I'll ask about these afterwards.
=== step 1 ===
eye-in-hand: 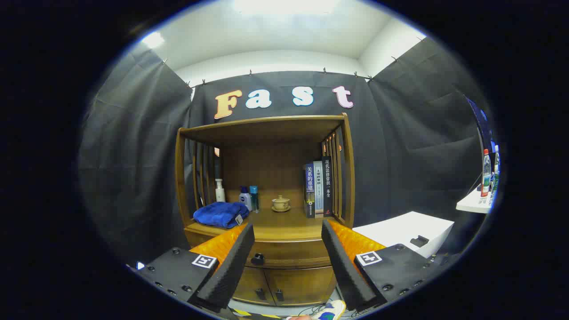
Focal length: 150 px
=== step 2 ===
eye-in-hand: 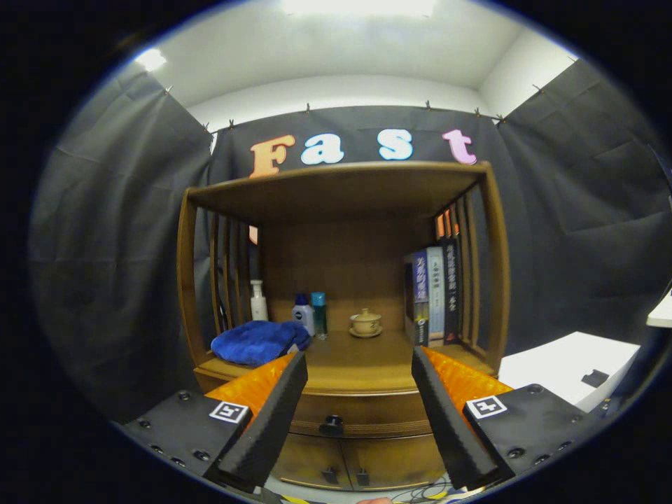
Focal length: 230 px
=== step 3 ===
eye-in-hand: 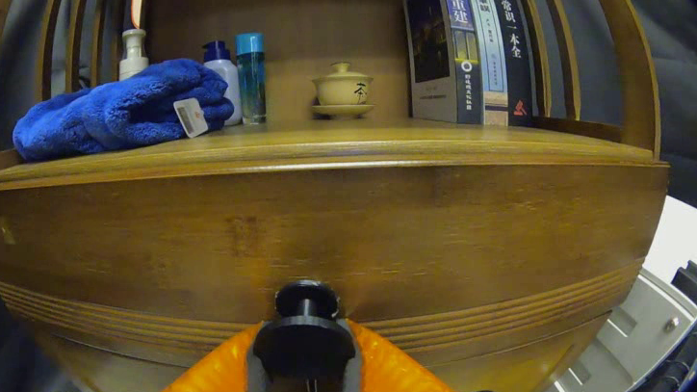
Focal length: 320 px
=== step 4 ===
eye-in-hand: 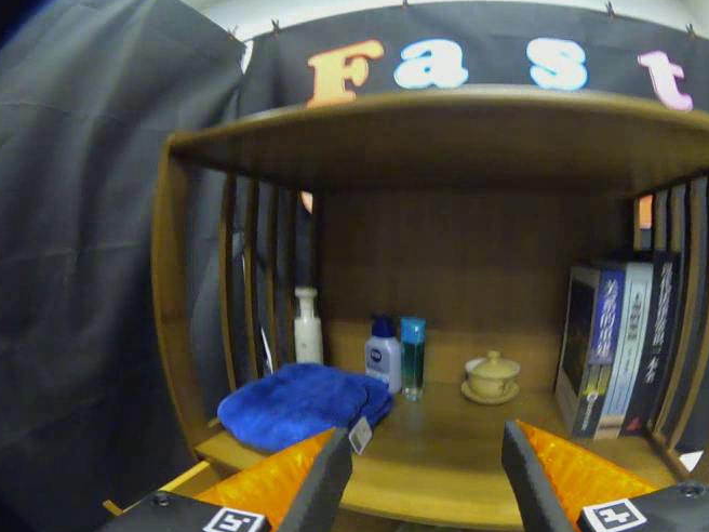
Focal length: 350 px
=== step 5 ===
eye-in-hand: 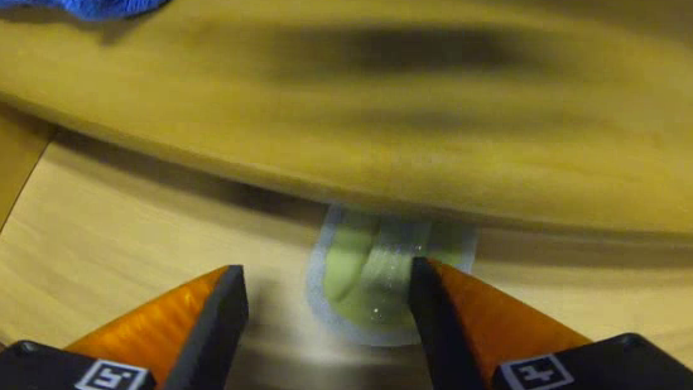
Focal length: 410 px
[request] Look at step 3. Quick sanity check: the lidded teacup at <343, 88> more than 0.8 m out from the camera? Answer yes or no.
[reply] No
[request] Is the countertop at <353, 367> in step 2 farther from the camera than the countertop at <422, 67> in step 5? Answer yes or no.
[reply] Yes
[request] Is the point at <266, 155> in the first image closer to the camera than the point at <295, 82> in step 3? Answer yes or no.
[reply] No
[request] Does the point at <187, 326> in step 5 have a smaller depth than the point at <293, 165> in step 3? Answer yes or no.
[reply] Yes
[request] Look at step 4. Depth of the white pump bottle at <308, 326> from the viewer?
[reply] About 0.566 m
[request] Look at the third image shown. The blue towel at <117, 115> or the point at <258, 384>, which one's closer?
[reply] The point at <258, 384>
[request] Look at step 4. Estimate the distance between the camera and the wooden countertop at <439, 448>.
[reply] About 0.362 m
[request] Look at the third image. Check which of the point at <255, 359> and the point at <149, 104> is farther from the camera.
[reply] The point at <149, 104>
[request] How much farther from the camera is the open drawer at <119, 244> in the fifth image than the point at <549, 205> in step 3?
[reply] 0.051 m
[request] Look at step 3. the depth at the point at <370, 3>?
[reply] About 0.441 m
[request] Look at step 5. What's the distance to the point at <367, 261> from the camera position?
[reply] About 0.200 m
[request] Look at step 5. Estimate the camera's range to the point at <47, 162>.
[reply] About 0.232 m
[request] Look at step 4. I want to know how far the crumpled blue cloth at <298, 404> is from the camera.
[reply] About 0.392 m
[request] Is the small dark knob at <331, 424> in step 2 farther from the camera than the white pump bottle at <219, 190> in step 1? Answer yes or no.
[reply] No
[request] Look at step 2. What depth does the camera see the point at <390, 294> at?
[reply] About 0.664 m
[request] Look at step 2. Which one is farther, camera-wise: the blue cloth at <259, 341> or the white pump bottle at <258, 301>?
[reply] The white pump bottle
